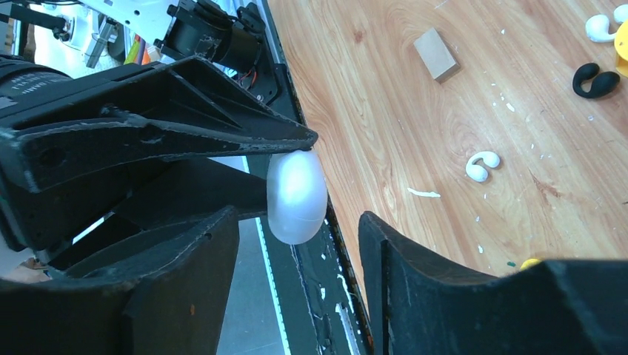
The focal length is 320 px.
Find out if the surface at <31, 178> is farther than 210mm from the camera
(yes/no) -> No
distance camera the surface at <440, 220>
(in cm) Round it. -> 30cm, roughly.
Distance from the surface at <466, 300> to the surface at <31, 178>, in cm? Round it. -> roughly 13cm
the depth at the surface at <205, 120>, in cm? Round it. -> I'd say 15cm.
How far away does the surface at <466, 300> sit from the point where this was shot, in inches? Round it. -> Depth: 2in.
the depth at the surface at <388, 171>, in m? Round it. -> It's 0.34m away.
